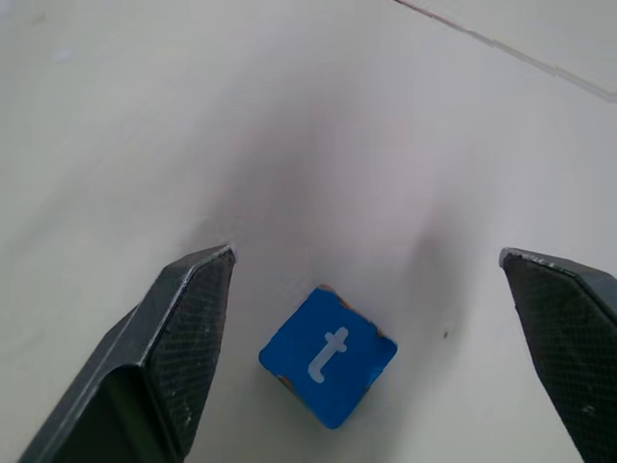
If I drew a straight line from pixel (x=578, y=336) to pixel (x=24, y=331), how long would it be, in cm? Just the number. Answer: 14.2
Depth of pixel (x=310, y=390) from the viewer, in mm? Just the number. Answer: 103
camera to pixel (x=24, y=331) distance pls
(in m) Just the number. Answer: 0.114
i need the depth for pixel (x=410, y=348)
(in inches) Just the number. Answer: 4.8
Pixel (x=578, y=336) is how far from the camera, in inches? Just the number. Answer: 2.7
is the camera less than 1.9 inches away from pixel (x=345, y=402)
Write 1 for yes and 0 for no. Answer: 0
